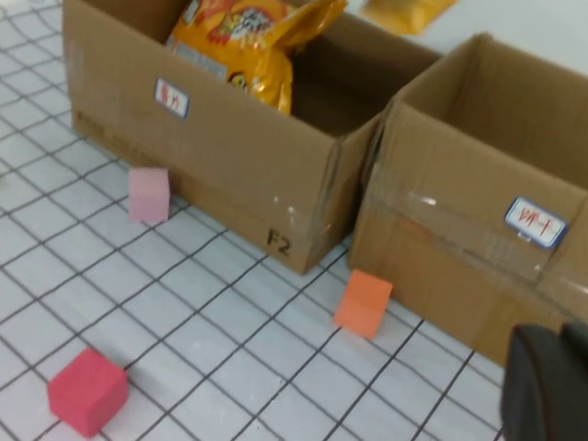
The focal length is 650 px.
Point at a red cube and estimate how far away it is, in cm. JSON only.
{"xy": [87, 391], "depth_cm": 42.6}
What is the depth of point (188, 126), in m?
0.549
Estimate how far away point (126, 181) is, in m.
0.628
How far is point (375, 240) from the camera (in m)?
0.549
